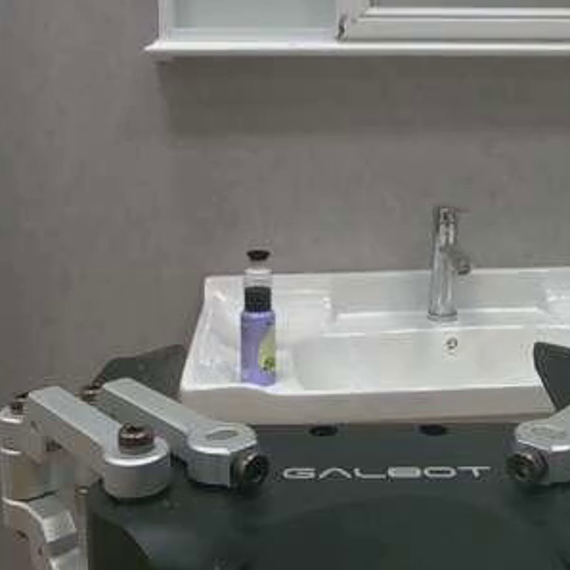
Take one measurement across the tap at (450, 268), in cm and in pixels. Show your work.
Actual size ≈ 19.3 cm
Endpoints: (448, 321), (454, 208)
Apparent size = √((454 - 448)² + (321 - 208)²) = 113 px
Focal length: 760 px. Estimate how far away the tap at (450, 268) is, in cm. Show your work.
Depth = focal length × actual size / apparent size = 760 × 19.3 / 113 = 129.8 cm
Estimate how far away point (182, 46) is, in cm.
114.1
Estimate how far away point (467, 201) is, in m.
1.32
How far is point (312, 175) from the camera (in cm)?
129.7
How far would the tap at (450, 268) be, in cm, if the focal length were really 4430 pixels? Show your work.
Depth = focal length × actual size / apparent size = 4430 × 19.3 / 113 = 756.6 cm
